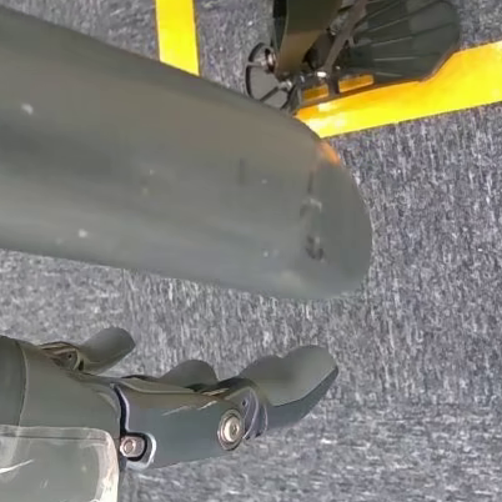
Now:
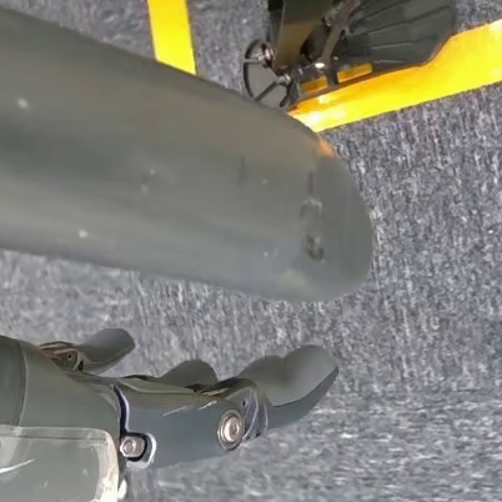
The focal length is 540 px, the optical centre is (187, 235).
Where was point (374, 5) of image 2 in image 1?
[379, 17]
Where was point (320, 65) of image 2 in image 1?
[322, 74]
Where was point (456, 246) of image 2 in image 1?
[445, 262]
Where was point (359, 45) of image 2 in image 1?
[361, 56]
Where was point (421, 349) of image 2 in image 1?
[404, 360]
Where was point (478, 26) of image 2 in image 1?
[481, 45]
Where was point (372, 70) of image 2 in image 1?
[373, 82]
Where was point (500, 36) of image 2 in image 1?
[501, 57]
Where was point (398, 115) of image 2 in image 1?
[397, 128]
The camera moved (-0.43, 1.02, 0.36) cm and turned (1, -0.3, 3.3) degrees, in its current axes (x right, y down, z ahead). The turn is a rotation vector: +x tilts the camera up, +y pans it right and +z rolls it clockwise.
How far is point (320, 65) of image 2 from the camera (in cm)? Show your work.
In image 1: (322, 74)
Lens distortion: small
Corrected for the turn = (322, 74) rotated by (-1, 0.3, -3.3) degrees = (315, 76)
Parallax in y = 76 - 65 = 11 px
Pixels from centre = 76 - 235 = -159 px
Depth = (focal length * move down - pixels from centre * move ahead) / parallax = (540 * 1.02 - (-159) * 0.36) / 11 = (550.8 - (-57.24)) / 11 = 608.04 / 11 = 55.3 cm
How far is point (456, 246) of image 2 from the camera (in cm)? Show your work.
In image 1: (445, 262)
Lens distortion: small
Corrected for the turn = (445, 262) rotated by (-1, 0.3, -3.3) degrees = (450, 256)
Parallax in y = 256 - 246 = 10 px
Pixels from centre = 256 - 235 = 21 px
Depth = (focal length * move down - pixels from centre * move ahead) / parallax = (540 * 1.02 - 21 * 0.36) / 10 = (550.8 - 7.56) / 10 = 543.24 / 10 = 54.3 cm
